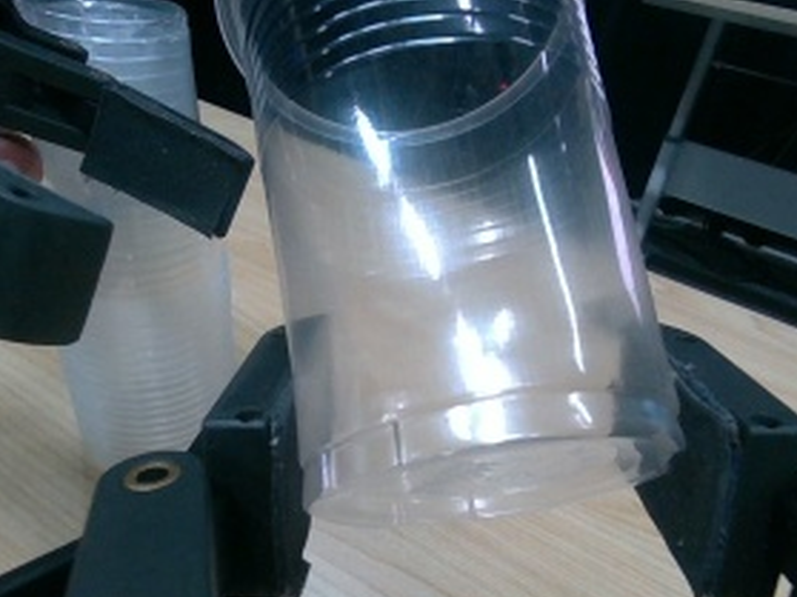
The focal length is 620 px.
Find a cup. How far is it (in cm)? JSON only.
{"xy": [487, 407], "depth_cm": 6.3}
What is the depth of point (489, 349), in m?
0.065
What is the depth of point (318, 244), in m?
0.076
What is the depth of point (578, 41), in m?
0.079
